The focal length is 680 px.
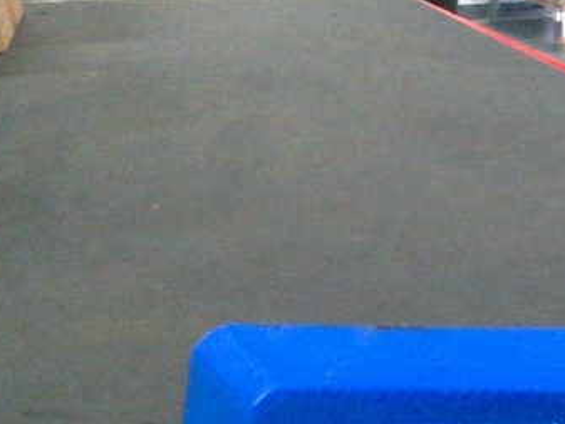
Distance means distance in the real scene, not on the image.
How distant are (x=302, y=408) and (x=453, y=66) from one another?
100.4 centimetres

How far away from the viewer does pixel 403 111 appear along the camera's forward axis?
0.84 m

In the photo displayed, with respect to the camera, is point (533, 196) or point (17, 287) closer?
point (17, 287)

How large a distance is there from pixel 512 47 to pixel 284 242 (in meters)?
0.69

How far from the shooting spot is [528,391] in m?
0.06

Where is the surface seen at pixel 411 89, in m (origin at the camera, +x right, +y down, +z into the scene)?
(0.175, -0.166, 0.912)

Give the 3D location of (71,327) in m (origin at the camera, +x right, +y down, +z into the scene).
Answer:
(-0.140, 0.078, 0.473)

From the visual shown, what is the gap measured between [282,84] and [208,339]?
87.7 cm

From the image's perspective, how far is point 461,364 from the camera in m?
0.07

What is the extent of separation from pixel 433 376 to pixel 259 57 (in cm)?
100.7

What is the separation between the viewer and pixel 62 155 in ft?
2.40

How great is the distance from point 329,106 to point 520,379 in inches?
31.83

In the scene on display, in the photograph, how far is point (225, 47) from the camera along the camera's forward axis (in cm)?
109.8

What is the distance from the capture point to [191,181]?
0.67m

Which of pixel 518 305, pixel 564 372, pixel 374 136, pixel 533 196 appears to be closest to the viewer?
pixel 564 372

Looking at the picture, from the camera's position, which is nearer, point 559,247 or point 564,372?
point 564,372

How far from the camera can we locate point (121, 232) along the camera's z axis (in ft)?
1.92

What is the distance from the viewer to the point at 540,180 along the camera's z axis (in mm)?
657

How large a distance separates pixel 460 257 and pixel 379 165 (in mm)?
191

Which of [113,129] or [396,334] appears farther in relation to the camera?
[113,129]

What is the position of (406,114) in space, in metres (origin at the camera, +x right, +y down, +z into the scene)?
(0.153, -0.119, 0.826)

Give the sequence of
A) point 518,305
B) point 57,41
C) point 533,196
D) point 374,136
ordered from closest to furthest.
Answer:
point 518,305, point 533,196, point 374,136, point 57,41

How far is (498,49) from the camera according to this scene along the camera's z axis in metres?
1.08
